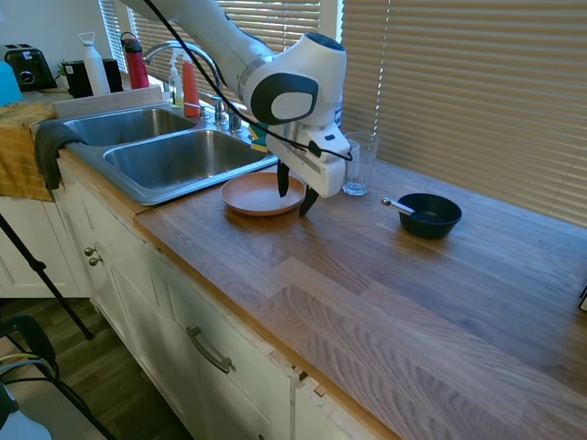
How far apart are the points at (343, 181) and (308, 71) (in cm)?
20.5
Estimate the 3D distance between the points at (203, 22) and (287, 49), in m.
0.125
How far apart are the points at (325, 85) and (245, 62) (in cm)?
12.6
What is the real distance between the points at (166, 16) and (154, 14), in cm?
1.6
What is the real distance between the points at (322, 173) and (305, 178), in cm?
5.2
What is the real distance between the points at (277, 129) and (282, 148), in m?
0.036
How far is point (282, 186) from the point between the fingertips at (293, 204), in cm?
4.6
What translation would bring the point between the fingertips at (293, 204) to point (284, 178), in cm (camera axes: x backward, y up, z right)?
1.8, 5.6, -2.0
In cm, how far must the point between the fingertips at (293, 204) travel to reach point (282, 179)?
6.2
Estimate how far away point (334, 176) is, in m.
0.633
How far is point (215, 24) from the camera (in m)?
0.526
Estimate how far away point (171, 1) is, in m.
0.379
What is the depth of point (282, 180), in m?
0.772
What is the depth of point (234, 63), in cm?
56.0
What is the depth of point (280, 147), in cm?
72.2
